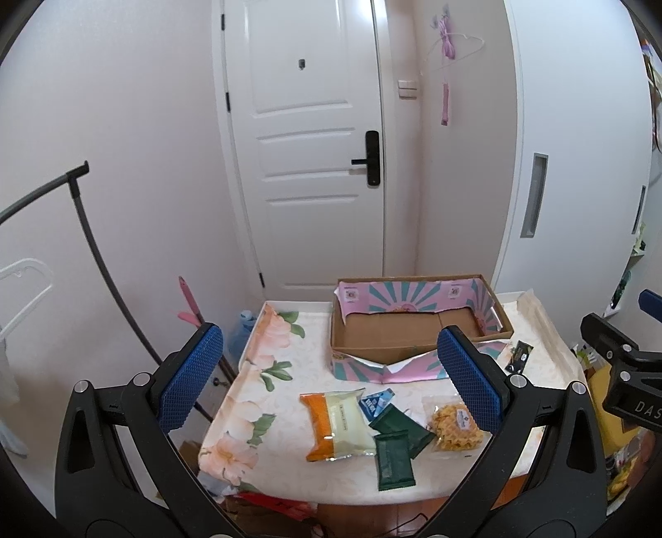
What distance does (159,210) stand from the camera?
0.758 meters

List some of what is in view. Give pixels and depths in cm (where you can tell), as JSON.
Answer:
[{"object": "black packet", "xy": [519, 356], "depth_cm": 38.0}, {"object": "grey clothes rack", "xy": [87, 232]}, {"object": "small table", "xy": [264, 397], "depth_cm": 39.0}, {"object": "white door", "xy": [314, 145], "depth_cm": 115.5}, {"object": "pink stick", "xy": [188, 298], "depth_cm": 58.2}, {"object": "empty cardboard box", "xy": [417, 326], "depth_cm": 50.2}]

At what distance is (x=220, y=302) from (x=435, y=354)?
110.7 centimetres

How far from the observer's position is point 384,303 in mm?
522

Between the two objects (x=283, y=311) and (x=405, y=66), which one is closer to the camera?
(x=283, y=311)

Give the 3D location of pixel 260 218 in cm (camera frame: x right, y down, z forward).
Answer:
(-39.7, -18.6, 136.7)

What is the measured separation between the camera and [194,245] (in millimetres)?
987

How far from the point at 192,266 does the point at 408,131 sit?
1.154m

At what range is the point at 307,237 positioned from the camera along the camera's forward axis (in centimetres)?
140.2

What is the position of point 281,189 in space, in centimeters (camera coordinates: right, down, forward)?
(-26.2, -32.4, 127.8)

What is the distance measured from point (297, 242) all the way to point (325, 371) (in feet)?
3.397

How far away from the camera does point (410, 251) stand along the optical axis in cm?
139.7

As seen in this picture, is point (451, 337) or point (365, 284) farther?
point (365, 284)

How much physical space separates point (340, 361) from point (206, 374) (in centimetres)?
32.6

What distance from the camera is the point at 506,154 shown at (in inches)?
16.46

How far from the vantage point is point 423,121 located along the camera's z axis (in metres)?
1.018

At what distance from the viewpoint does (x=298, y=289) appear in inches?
62.53

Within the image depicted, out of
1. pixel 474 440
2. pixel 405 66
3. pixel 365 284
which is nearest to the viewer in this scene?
pixel 474 440
